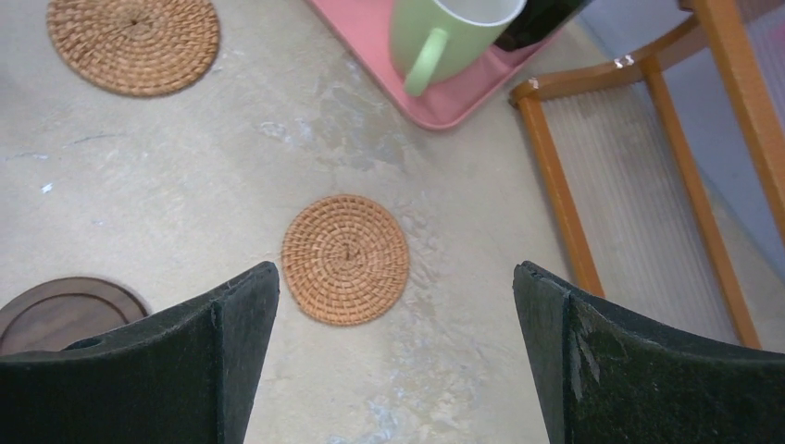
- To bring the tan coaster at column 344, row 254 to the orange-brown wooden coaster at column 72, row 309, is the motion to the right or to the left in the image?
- Left.
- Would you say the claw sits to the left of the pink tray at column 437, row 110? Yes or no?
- Yes.
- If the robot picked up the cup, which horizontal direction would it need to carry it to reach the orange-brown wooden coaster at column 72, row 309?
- Left.
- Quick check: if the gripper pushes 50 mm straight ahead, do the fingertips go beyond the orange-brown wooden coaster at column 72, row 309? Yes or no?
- Yes.
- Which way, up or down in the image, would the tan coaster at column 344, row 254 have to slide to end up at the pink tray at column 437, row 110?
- Up.
